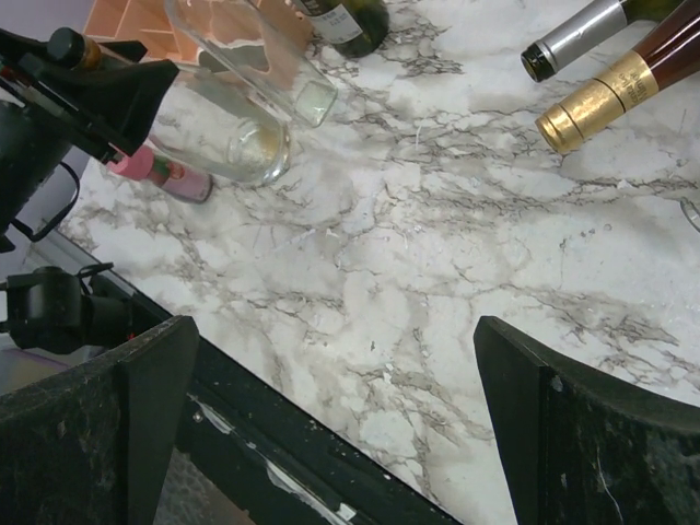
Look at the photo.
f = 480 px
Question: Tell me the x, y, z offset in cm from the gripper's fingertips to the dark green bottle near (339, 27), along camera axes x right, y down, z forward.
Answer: (-0.9, -26.0, 33.0)

